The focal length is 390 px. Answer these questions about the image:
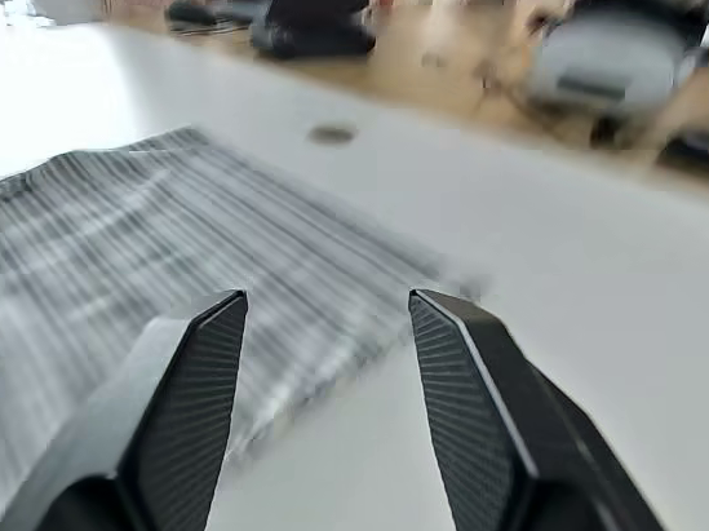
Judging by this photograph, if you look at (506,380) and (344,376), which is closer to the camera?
(506,380)

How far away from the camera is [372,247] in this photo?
25.9 centimetres

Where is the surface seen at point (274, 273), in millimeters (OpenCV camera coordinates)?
(-50, 5, 240)

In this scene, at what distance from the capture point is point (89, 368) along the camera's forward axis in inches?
7.37

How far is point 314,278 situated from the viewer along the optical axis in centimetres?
23.7

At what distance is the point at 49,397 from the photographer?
0.575 feet

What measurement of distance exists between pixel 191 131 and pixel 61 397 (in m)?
0.29

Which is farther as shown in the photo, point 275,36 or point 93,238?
point 275,36

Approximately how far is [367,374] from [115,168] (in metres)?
0.29

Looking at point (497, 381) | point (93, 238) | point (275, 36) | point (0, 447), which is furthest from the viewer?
point (275, 36)

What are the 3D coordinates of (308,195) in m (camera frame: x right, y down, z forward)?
(-0.036, -0.054, 0.305)

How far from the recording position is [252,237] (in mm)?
266

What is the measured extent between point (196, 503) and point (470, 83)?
1.880ft

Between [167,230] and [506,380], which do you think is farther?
[167,230]

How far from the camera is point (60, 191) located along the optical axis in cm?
30.4

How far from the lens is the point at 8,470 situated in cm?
14.9

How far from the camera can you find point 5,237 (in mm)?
264

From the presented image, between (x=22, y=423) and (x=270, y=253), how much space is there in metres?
0.15

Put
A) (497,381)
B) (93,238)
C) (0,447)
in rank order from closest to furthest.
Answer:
1. (497,381)
2. (0,447)
3. (93,238)

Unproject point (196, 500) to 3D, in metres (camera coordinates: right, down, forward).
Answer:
(-0.027, 0.041, 0.066)

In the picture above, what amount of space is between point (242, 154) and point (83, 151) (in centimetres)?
14.6

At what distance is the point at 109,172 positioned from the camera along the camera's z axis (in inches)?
12.91

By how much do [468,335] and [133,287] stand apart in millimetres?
221
